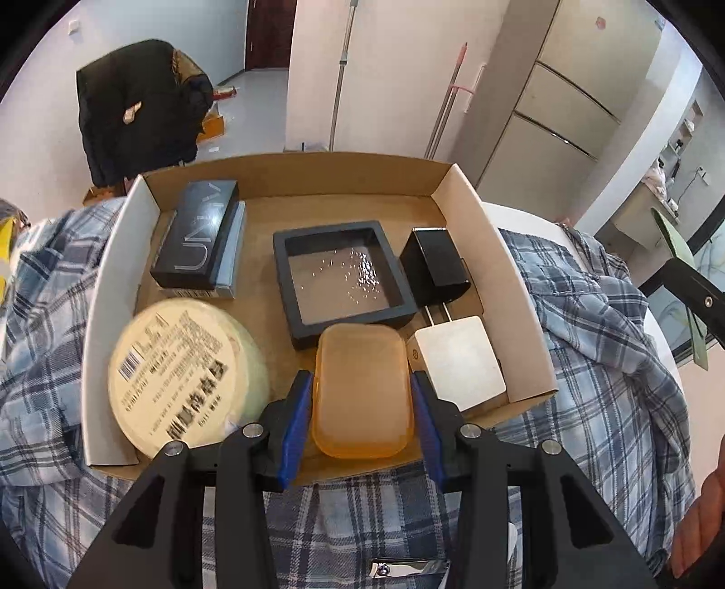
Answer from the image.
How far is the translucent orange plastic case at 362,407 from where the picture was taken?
about 10.0 cm
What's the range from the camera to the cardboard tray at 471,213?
about 18.1 cm
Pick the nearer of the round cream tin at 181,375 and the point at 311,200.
the round cream tin at 181,375
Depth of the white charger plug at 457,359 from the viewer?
about 13.8 cm
